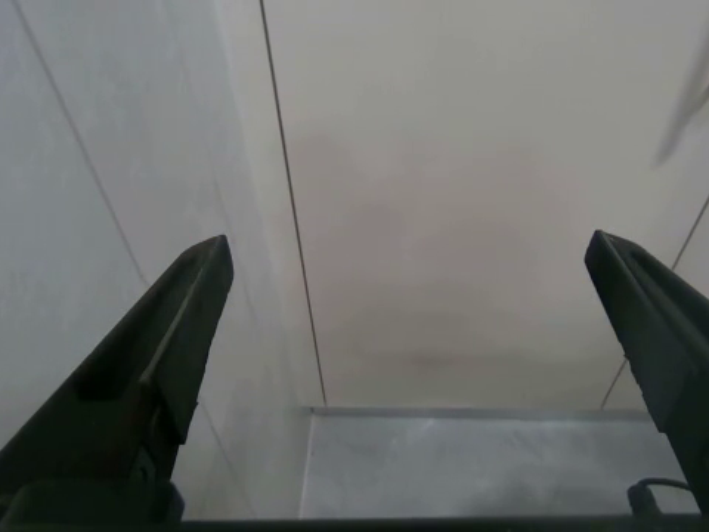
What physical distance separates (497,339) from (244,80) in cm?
39.0

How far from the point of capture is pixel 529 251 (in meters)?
0.470

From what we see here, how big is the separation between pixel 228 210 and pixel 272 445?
27.7 centimetres

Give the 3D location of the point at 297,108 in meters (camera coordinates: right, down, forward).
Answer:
(-0.044, -0.125, 0.385)

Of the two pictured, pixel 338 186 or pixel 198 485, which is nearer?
pixel 198 485

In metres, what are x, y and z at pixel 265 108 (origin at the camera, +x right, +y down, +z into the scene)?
(-0.071, -0.126, 0.388)

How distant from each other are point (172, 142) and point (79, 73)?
7.9 cm

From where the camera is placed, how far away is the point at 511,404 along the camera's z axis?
0.651 metres

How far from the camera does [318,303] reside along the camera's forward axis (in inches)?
21.16

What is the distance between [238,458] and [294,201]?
0.229 m

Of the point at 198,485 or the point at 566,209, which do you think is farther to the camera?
the point at 566,209

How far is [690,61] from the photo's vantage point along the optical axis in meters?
0.344

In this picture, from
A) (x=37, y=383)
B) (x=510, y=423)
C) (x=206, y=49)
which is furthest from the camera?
(x=510, y=423)

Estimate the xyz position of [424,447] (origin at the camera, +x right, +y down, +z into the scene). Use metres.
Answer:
(0.108, 0.276, 0.719)

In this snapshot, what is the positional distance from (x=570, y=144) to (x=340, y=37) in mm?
207

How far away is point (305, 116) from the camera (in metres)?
0.388

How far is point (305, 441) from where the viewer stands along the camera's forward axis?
0.700m

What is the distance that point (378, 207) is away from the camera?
1.463 feet

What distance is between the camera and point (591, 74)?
1.164ft

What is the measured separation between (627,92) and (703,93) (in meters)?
0.061

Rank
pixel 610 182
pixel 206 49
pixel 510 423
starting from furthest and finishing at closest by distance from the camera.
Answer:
pixel 510 423 > pixel 610 182 > pixel 206 49

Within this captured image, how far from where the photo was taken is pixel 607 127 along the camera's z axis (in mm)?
382
